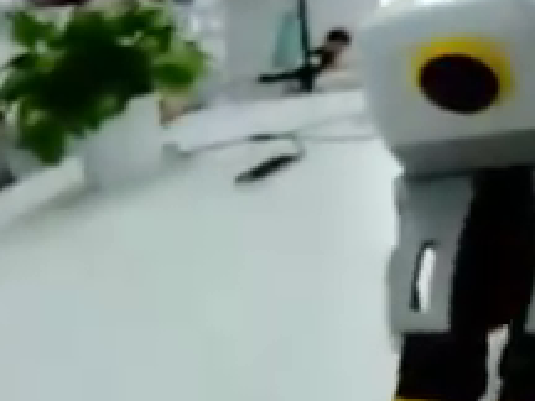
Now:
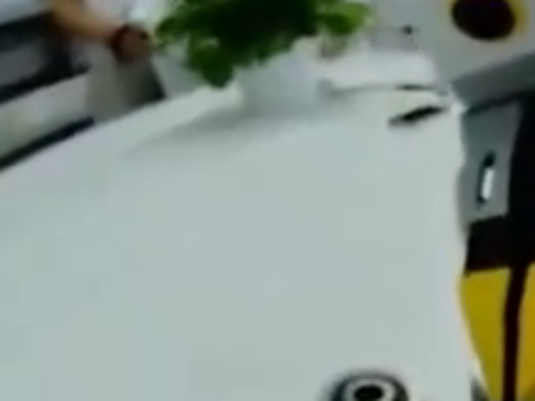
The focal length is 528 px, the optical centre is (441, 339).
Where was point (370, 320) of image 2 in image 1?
out of view
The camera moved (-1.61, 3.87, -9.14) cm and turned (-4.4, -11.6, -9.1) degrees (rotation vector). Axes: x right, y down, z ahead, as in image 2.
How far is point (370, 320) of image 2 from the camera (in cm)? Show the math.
In image 1: out of view, so can't triangulate
Depth by eye: about 28.6 cm
